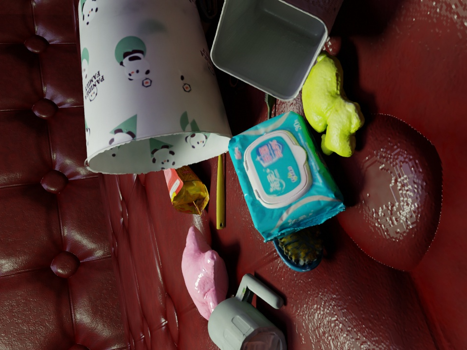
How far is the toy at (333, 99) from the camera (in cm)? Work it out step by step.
Opposite edges: (312, 67), (351, 155)
True span ~ 9.8 cm
Span in the image = sqrt((351 - 312)**2 + (155 - 67)**2) = 96 px
Focal length ~ 450 px
Depth = focal length * true span / span in the image = 450 * 9.8 / 96 = 45.9 cm
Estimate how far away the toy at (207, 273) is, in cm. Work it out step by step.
Opposite edges: (191, 226), (214, 308)
True span ~ 16.1 cm
Span in the image = sqrt((214 - 191)**2 + (308 - 226)**2) = 85 px
Depth = focal length * true span / span in the image = 450 * 16.1 / 85 = 85.2 cm
